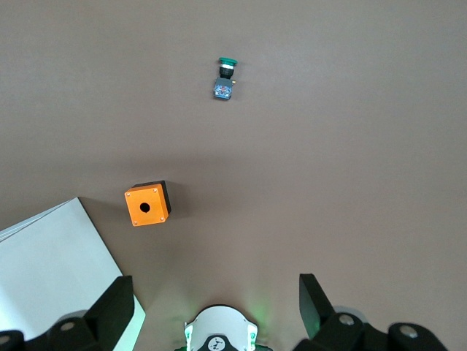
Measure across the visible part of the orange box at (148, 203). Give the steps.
Actual size ≈ 8.5 cm
Edge pixels: (128, 208), (168, 199)
Apparent size = √((168 - 128)² + (208 - 199)²) = 41 px
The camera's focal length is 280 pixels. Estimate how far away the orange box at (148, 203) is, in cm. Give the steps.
Depth = focal length · actual size / apparent size = 280 · 8.5 / 41 = 58.0 cm
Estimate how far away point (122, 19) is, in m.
0.563
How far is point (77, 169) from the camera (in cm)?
64.3
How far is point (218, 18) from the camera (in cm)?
56.0
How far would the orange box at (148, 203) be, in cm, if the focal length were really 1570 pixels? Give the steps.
Depth = focal length · actual size / apparent size = 1570 · 8.5 / 41 = 325.5 cm
